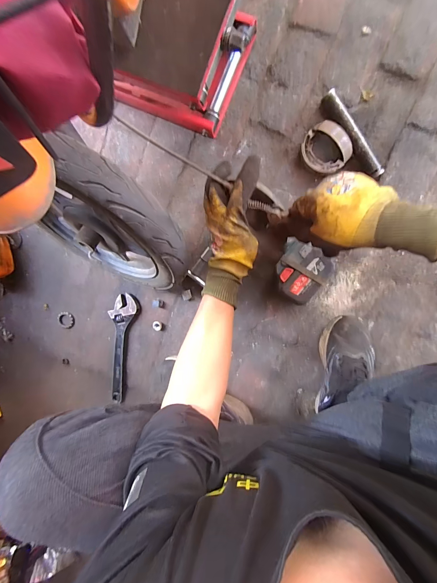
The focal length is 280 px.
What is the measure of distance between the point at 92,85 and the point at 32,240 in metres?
0.742

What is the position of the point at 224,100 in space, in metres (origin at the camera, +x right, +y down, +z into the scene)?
(0.013, -0.412, 0.611)

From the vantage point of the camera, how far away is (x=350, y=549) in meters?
0.196

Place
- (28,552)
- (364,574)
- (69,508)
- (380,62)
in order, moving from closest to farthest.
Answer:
(364,574) < (69,508) < (380,62) < (28,552)

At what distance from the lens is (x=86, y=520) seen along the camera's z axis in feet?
0.984

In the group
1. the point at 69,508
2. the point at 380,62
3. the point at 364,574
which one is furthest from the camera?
the point at 380,62

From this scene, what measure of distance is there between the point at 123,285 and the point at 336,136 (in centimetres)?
57.1

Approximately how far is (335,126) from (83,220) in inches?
20.42

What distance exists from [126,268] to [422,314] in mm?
653

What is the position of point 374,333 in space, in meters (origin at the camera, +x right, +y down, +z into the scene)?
(0.346, 0.092, 0.626)

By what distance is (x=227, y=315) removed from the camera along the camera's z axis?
16.58 inches

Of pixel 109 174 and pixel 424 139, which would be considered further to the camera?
pixel 424 139

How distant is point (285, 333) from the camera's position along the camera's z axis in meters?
0.653

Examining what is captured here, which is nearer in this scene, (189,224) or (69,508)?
(69,508)

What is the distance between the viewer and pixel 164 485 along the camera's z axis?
266 mm

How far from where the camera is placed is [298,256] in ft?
1.816

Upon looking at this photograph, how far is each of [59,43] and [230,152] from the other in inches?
23.81

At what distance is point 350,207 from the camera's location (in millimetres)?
302

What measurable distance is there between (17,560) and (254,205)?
41.34 inches

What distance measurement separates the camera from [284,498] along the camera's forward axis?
24.4 cm

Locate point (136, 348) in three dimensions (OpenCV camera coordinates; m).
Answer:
(-0.209, 0.145, 0.717)

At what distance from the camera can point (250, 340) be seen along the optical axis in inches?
26.58

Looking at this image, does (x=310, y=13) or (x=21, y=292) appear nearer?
(x=310, y=13)
